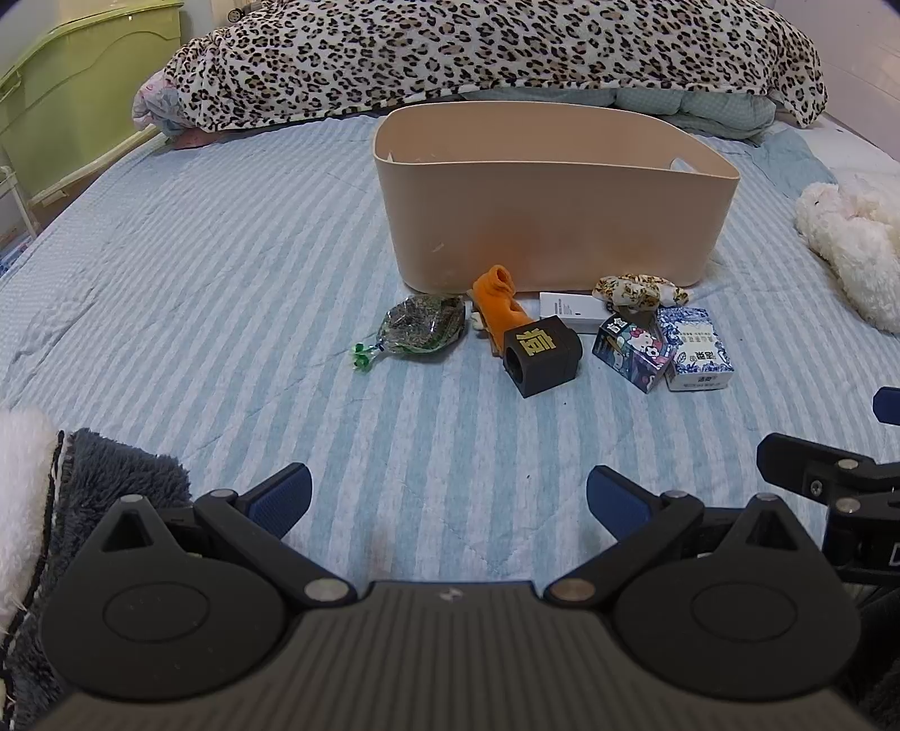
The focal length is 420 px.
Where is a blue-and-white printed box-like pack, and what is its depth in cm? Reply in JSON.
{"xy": [701, 366], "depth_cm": 24.3}
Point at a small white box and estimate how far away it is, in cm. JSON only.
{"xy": [583, 313], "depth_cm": 28.8}
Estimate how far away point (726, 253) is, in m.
0.363
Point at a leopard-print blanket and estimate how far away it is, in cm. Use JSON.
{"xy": [298, 59], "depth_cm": 60.8}
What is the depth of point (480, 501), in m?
0.217
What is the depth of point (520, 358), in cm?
24.7
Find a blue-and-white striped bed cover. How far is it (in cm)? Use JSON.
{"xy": [189, 313], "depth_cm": 33.2}
